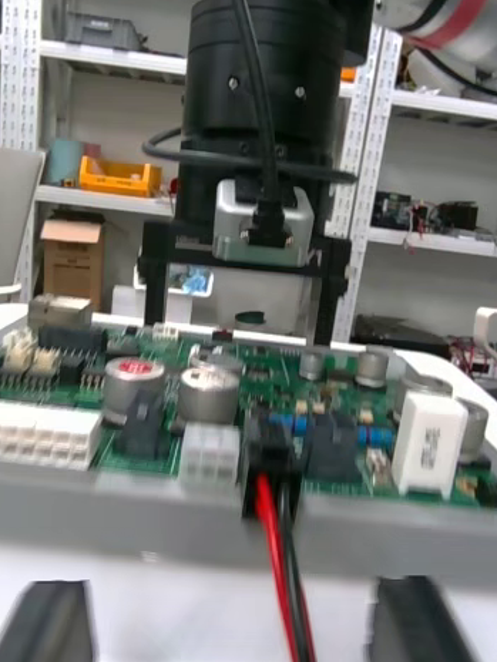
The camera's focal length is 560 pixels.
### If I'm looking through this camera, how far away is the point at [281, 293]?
About 3.091 metres.

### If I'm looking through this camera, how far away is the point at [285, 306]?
About 3.115 metres.

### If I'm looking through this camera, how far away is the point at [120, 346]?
About 0.237 metres.

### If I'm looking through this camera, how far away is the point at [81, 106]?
About 2.744 metres.

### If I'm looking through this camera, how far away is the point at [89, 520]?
About 0.134 metres.

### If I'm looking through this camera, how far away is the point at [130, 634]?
About 0.143 metres.

